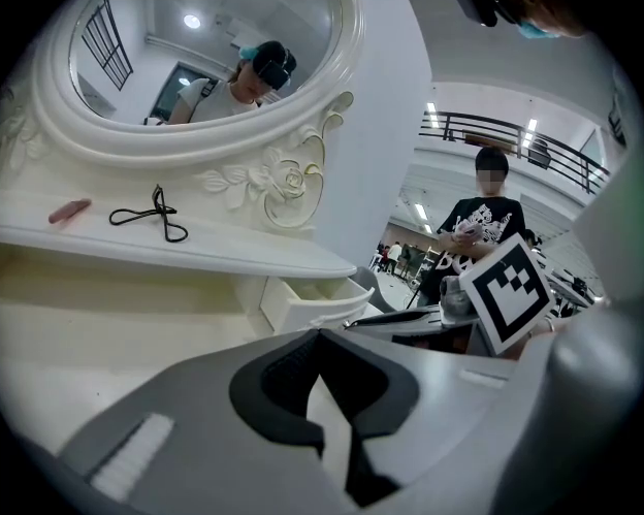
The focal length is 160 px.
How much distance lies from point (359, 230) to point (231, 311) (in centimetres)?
47.1

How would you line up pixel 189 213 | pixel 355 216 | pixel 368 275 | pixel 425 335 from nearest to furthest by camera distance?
1. pixel 425 335
2. pixel 189 213
3. pixel 355 216
4. pixel 368 275

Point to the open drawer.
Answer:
[312, 301]

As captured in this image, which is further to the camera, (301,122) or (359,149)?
(359,149)

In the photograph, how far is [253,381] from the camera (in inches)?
1.94

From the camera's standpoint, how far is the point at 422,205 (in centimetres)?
366.1

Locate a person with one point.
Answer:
(485, 221)

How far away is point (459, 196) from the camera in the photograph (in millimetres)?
2633

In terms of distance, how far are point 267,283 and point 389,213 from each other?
2.177 ft

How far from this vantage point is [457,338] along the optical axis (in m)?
0.10

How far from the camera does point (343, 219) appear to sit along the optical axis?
17.80 inches

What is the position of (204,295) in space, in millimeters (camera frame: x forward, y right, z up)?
(179, -158, -52)

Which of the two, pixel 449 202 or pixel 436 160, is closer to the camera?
pixel 436 160

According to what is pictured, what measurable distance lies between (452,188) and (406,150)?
10.431 feet

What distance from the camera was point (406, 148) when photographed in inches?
21.75

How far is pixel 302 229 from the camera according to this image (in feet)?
1.04

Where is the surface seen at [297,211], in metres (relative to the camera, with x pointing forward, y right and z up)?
(0.288, -0.046, 0.089)

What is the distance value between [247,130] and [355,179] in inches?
12.89

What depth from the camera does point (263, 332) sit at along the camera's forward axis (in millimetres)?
177
